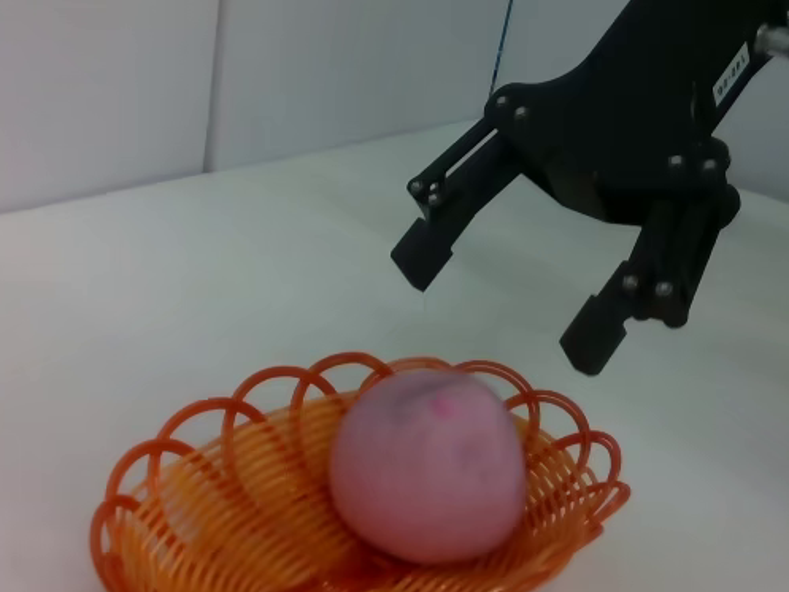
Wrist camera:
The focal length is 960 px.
1. How wide is the peach at (426, 468) where the fingers would close on it (m)? Return JSON.
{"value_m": 0.062}
2. Can you measure the peach at (426, 468) to the basket at (191, 529) (m)? Return JSON.
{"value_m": 0.071}
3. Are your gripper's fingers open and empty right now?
Yes, the two fingers are spread apart with nothing between them.
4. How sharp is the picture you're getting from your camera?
It's rather soft, with the round item near the bottom looking blurry.
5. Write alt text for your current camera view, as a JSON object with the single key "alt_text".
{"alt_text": "A black two-fingered gripper above a woven orange basket holding a round pink object on a white surface."}
